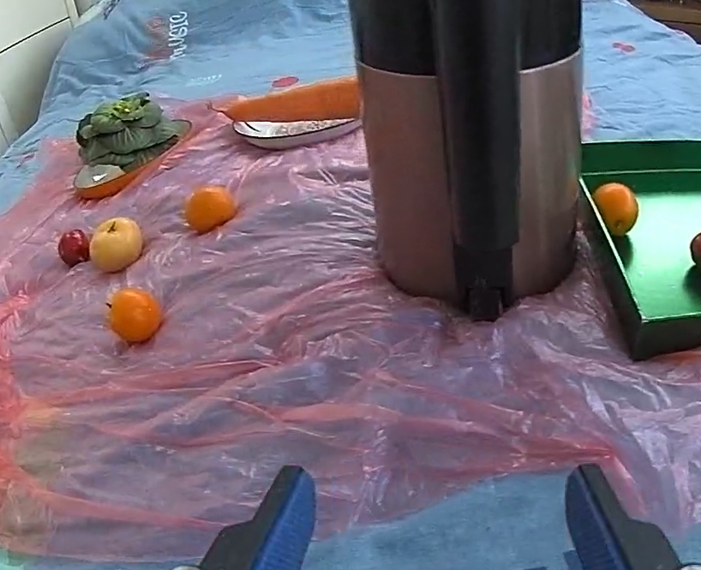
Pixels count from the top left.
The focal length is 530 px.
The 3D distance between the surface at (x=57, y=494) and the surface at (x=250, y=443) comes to 14.0 centimetres.
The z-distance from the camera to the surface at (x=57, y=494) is 27.9 centimetres.
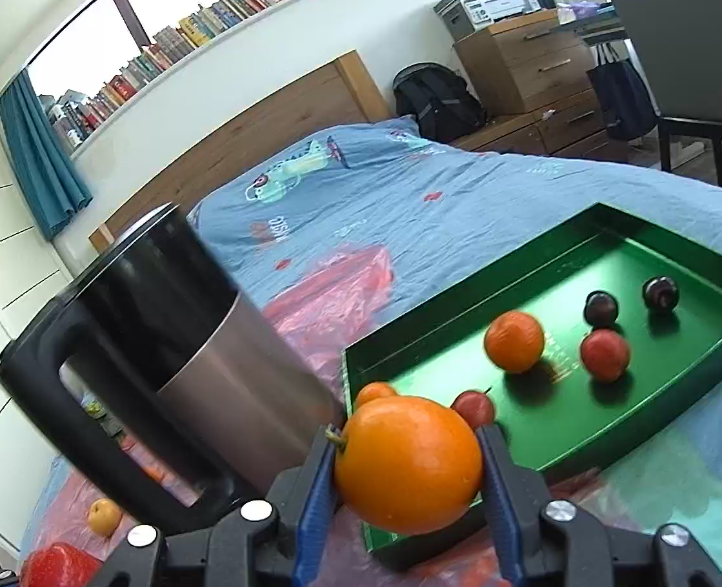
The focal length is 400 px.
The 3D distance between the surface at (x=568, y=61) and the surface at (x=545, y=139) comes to 41.7 centimetres.
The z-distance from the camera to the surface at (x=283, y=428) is 24.6 centimetres.
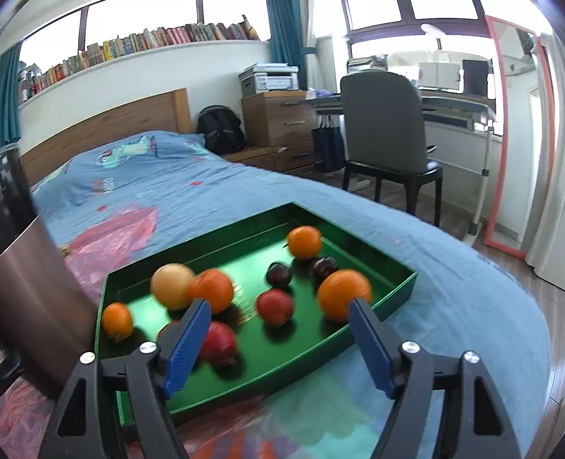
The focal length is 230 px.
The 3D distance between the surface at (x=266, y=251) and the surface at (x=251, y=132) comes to 167.8 centimetres.
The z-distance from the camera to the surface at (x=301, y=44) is 160.8 centimetres.
